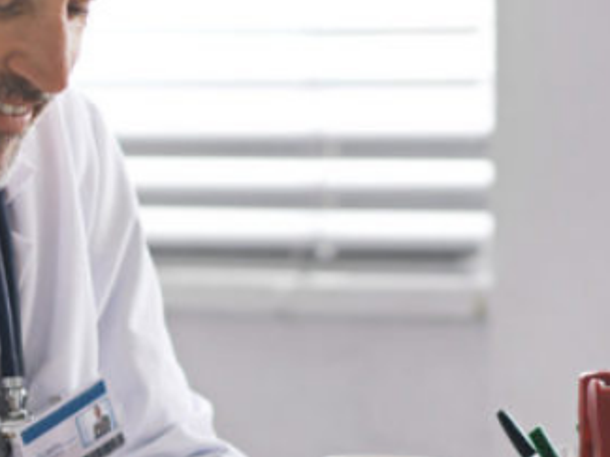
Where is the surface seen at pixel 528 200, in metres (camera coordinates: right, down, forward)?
(0.26, -0.03, 2.58)

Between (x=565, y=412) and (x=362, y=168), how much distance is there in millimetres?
411

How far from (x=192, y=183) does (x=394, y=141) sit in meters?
0.27

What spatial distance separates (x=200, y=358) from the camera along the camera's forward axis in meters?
2.73

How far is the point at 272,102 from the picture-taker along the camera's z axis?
2770 millimetres

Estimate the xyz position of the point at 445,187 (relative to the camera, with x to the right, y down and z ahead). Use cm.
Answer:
(17, -5, 270)

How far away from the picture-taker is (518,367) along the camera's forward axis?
2588 mm

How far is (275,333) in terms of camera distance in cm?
271

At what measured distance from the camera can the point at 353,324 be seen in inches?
106

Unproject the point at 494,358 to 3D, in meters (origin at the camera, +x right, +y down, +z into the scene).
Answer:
(0.22, 0.15, 2.60)

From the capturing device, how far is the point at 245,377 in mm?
2719

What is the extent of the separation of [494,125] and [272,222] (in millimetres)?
335

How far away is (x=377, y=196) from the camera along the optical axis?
8.90 feet

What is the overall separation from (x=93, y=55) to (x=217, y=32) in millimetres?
172

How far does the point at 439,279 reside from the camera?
2666 mm

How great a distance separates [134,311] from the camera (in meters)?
2.13

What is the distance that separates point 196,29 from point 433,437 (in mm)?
592
